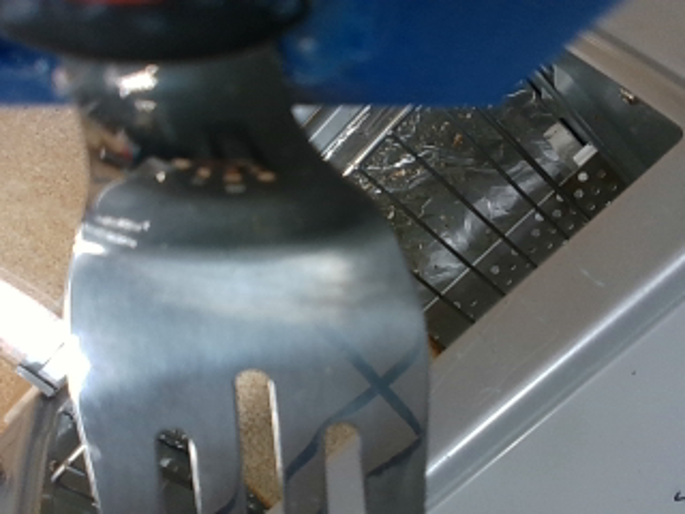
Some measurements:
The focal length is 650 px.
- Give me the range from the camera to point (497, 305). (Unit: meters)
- Depth: 0.169 m.
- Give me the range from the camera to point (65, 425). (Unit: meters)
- Depth: 0.323 m.
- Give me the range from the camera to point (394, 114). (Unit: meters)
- Depth: 0.291 m.
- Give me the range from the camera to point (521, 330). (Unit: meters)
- Depth: 0.162 m.
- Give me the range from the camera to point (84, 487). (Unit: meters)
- Depth: 0.306 m.
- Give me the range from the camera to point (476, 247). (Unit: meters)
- Depth: 0.336 m.
